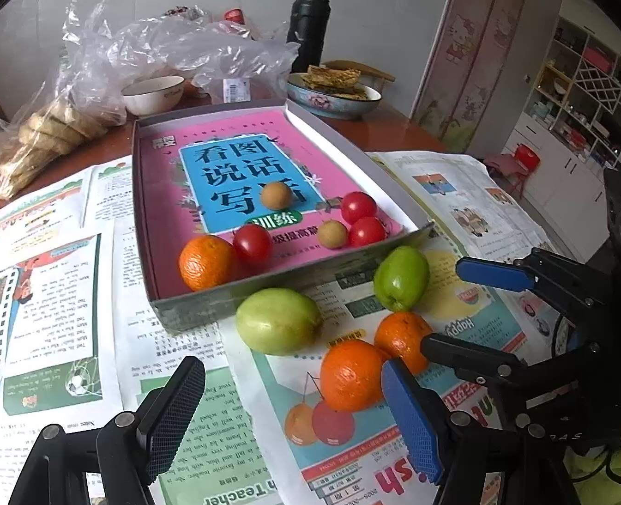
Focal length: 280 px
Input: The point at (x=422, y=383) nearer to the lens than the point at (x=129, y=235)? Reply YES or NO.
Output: YES
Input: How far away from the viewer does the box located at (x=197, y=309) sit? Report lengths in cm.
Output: 15.9
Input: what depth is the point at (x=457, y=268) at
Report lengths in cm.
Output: 19.6
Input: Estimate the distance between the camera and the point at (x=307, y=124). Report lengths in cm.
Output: 37.0
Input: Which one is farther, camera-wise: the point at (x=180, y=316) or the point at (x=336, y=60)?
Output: point at (x=336, y=60)
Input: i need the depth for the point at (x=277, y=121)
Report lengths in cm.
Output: 38.9
